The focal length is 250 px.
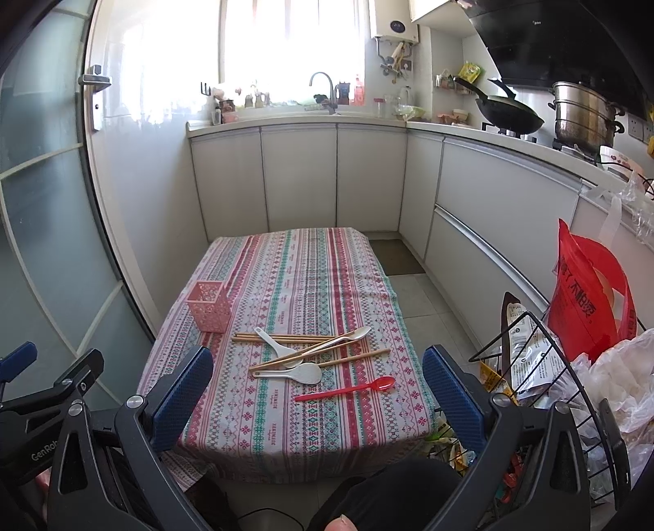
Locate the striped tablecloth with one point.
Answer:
(294, 282)

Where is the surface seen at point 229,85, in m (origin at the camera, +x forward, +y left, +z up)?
(1.369, 0.660, 1.410)

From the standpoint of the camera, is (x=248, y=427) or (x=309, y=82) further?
(x=309, y=82)

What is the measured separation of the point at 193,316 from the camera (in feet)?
1.69

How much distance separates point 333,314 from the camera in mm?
602

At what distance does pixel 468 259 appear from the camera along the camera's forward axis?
84.0cm

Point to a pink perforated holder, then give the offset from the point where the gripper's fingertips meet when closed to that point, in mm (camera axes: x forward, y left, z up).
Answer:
(209, 305), offset (365, 233, -27)

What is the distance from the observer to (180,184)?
1062mm

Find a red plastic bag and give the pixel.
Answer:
(589, 298)

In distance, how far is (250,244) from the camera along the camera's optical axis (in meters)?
0.91

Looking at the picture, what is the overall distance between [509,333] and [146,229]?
3.595 ft

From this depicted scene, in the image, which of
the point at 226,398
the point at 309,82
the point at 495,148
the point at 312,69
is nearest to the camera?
the point at 226,398

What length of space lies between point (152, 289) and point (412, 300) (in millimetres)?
1130

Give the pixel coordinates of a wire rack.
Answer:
[544, 368]

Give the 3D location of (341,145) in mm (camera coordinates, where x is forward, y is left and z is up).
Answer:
(1213, -121, 698)

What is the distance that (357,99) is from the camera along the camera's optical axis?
1.52 metres

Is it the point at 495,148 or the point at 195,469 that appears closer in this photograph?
the point at 195,469

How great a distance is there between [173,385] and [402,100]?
6.290 feet

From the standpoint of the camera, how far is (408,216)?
1355 mm

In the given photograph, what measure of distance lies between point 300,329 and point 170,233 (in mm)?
822

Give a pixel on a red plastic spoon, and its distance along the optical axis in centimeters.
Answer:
(348,390), 42.9 centimeters

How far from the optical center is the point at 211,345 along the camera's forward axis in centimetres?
51.6
